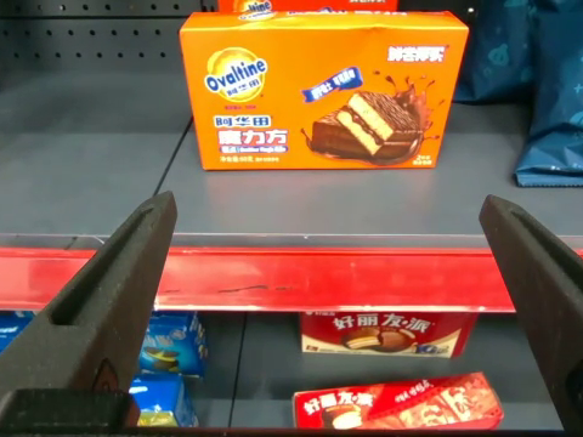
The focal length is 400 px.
From the camera's point of view, is the spot at pixel (x=400, y=172) or the spot at pixel (x=351, y=33) farther away?
=> The spot at pixel (x=400, y=172) lies farther out.
How far is the spot at pixel (x=400, y=172) located from the spot at pixel (x=117, y=353)?
=> They're about 26.0 cm apart.
Has the spot at pixel (x=62, y=61) got more than 110 cm of space between it and the camera?
=> No
what is distance of the spot at pixel (x=73, y=97) to the camera
=> Somewhere near 41.8 cm.
Of the two, the spot at pixel (x=117, y=353) and the spot at pixel (x=378, y=211), which one is farther back?
=> Probably the spot at pixel (x=378, y=211).
